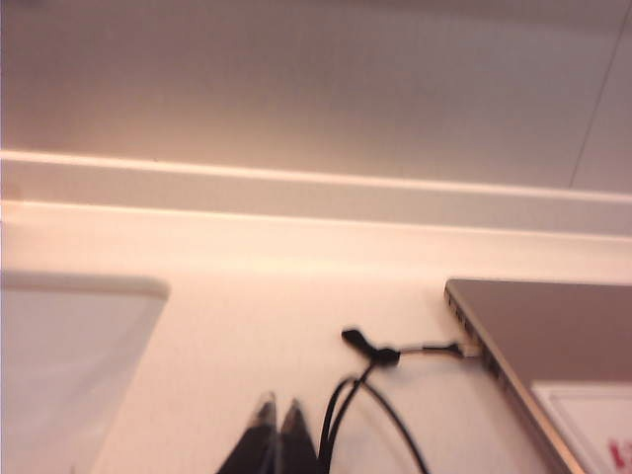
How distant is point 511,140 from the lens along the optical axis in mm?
523

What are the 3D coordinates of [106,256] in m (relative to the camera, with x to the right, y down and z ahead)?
(-0.197, 0.016, 0.407)

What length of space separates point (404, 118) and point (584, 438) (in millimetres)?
363

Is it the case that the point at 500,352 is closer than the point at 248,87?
Yes

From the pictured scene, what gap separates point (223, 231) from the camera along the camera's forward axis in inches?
18.85

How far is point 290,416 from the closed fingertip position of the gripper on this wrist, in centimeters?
17.2

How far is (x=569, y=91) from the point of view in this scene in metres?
0.50

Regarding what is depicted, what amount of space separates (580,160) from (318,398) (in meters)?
0.45

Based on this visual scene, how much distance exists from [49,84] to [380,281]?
1.280ft

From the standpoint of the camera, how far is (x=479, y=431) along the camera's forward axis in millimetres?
257

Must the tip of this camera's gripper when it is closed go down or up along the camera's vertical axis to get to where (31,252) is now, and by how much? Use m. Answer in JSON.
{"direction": "up", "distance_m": 0.025}

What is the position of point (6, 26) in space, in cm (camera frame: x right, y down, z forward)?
(-31.0, -20.7, 43.4)

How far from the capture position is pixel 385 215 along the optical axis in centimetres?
53.6

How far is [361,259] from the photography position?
1.468 ft

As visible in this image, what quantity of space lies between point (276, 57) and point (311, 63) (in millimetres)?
36

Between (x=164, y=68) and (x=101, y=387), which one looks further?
(x=164, y=68)

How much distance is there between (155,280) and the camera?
37.9cm

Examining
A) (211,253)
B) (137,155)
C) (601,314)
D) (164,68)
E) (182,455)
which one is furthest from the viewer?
(137,155)

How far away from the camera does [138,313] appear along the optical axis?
1.112 feet

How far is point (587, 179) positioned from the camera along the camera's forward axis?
1.810 ft

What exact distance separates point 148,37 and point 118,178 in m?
0.15

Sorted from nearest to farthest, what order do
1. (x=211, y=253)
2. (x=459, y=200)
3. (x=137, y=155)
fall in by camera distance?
(x=211, y=253)
(x=137, y=155)
(x=459, y=200)

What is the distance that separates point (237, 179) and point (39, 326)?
0.25m

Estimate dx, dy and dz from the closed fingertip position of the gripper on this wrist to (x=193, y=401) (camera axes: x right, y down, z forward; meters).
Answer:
(-0.066, 0.056, 0.163)

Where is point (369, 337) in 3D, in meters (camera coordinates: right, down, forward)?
(0.033, 0.073, 0.330)

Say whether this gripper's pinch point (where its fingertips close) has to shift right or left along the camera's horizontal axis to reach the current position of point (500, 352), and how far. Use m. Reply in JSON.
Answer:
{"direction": "right", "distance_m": 0.123}

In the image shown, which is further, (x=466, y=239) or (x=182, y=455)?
(x=466, y=239)
